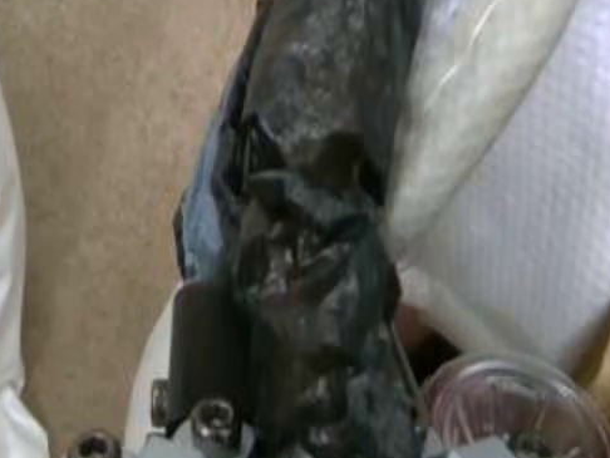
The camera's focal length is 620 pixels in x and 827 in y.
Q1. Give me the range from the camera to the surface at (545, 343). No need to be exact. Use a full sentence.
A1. In this image, the depth of the surface at (545, 343) is roughly 20 centimeters.

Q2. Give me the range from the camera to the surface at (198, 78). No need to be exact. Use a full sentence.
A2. In this image, the depth of the surface at (198, 78) is roughly 57 centimeters.

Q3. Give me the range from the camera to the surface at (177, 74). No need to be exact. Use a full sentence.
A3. In this image, the depth of the surface at (177, 74) is roughly 57 centimeters.

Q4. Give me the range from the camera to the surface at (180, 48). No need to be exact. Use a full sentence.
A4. In this image, the depth of the surface at (180, 48) is roughly 58 centimeters.

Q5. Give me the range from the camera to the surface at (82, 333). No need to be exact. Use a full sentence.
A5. In this image, the depth of the surface at (82, 333) is roughly 44 centimeters.

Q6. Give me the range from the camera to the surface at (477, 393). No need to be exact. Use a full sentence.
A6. In this image, the depth of the surface at (477, 393) is roughly 18 centimeters.

